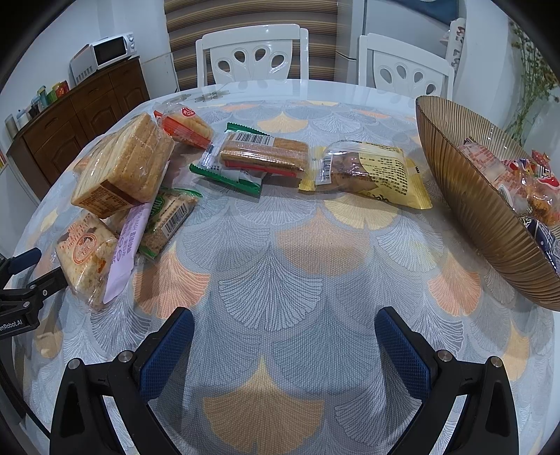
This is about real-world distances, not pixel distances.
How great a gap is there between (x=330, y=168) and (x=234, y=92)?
1.213 feet

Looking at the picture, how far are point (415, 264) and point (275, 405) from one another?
11.6 cm

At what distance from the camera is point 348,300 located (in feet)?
0.364

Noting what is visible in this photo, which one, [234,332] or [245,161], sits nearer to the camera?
[234,332]

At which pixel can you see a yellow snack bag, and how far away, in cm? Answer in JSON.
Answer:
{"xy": [368, 172], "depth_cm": 13.3}

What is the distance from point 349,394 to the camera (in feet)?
0.275

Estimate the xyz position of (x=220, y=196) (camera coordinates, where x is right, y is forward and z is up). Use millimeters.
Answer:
(-47, 158, 39)

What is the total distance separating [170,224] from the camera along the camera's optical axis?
0.436 ft

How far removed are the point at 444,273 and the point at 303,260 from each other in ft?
0.324

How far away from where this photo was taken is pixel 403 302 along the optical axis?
0.353ft

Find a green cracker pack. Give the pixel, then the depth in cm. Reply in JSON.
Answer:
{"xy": [168, 221], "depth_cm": 13.0}

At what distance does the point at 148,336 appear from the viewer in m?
0.074

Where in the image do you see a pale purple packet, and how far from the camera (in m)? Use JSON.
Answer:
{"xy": [124, 256], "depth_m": 0.089}

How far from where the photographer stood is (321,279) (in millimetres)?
119

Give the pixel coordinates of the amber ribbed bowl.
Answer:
(469,196)

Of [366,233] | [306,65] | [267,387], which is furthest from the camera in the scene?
[306,65]

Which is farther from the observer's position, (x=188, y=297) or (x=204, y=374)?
(x=188, y=297)

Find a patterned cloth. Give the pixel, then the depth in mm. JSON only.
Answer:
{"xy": [298, 273], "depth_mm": 121}

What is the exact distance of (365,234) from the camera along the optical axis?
134mm

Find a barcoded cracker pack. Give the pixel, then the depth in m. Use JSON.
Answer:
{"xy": [263, 154], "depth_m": 0.140}

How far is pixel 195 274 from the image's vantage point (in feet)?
0.400

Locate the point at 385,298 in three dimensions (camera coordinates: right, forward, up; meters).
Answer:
(0.059, 0.110, -0.029)

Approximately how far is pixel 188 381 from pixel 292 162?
0.147m
